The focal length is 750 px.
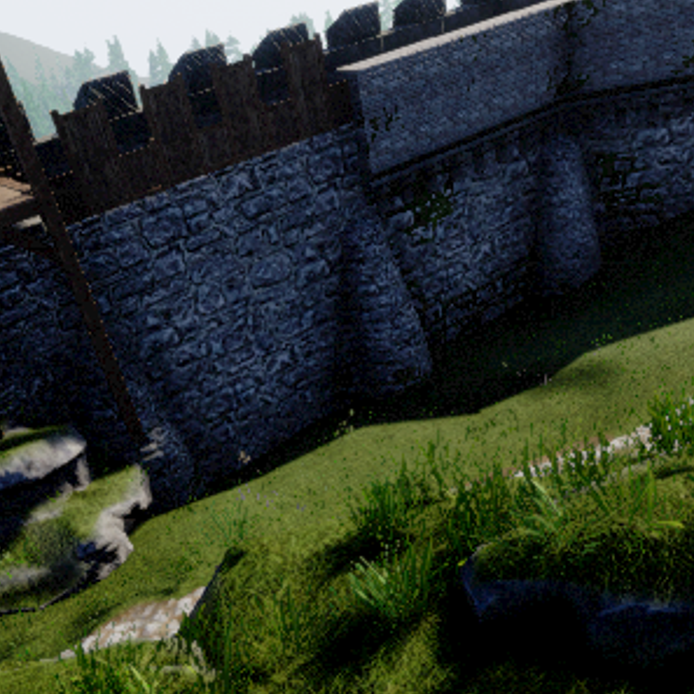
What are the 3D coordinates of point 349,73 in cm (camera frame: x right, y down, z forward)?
(0, -681, 2116)

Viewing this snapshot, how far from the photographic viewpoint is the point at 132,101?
21697mm

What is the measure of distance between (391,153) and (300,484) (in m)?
9.64

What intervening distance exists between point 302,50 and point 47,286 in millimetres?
8606

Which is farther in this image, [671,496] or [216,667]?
[216,667]

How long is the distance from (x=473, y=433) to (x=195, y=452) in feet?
25.6

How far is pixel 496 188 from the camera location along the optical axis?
25823 millimetres

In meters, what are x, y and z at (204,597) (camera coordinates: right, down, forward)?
(-1.44, 2.52, 7.15)

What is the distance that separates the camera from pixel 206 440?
21.1m

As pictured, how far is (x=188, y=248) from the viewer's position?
1949 centimetres

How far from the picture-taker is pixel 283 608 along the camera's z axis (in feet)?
21.7

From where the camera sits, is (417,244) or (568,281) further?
(568,281)

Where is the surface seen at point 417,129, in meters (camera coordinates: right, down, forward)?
(1.90, -5.80, 22.56)

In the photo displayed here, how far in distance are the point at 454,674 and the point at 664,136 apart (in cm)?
2504

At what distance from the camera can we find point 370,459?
19.6 meters

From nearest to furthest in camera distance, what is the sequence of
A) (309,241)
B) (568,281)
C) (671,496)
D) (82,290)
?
1. (671,496)
2. (82,290)
3. (309,241)
4. (568,281)

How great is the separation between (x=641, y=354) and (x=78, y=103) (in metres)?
16.4

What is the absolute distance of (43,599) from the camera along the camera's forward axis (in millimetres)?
15132

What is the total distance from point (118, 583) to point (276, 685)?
1055cm

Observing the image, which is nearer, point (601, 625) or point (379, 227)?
point (601, 625)

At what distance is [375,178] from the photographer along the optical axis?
72.6 feet

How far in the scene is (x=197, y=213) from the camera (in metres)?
19.4

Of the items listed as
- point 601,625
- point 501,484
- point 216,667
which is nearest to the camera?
point 601,625
